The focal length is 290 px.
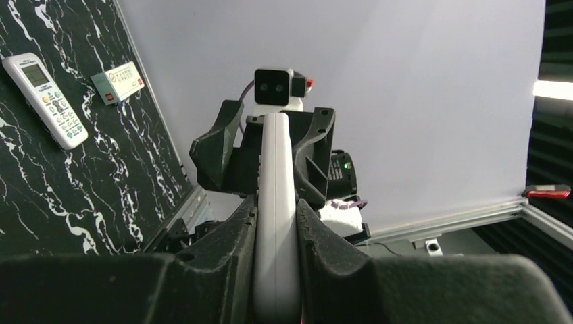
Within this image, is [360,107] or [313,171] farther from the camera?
[360,107]

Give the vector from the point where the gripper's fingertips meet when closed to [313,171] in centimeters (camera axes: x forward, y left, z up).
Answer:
(11.0, -3.1, 1.2)

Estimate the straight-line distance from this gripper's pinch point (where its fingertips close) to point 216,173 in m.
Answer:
0.117

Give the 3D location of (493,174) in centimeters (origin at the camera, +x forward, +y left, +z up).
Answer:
(84.2, -61.9, -2.8)

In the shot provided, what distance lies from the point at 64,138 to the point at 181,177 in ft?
1.255

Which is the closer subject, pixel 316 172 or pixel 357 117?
pixel 316 172

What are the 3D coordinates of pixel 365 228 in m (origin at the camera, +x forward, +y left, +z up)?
(0.596, -0.173, -0.130)

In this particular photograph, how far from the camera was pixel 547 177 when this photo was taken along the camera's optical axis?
243.9 centimetres

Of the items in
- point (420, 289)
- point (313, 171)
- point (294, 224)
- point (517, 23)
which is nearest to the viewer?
point (420, 289)

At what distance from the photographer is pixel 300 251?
95 millimetres

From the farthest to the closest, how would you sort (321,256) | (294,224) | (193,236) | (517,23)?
(517,23) → (193,236) → (294,224) → (321,256)

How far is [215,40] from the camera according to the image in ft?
2.431

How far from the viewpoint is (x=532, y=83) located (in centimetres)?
72.7

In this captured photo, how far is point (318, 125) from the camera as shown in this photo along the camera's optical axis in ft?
0.921

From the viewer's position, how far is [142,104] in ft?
2.215

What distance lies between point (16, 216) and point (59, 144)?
115 millimetres

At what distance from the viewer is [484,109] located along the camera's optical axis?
761mm

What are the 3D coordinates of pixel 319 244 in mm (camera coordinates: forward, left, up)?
(84, -11, -23)

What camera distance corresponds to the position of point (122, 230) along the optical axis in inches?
19.96

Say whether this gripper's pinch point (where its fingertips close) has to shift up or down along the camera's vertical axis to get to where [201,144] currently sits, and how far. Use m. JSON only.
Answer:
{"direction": "up", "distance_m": 0.033}

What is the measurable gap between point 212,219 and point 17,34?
633mm

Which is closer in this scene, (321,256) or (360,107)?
(321,256)

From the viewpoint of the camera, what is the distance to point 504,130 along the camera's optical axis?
0.784 m

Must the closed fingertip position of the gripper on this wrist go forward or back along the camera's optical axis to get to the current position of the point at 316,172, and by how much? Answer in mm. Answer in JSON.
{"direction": "forward", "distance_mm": 112}

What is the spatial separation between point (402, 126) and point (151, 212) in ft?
2.165

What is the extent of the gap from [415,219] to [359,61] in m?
0.516

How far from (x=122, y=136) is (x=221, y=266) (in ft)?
1.959
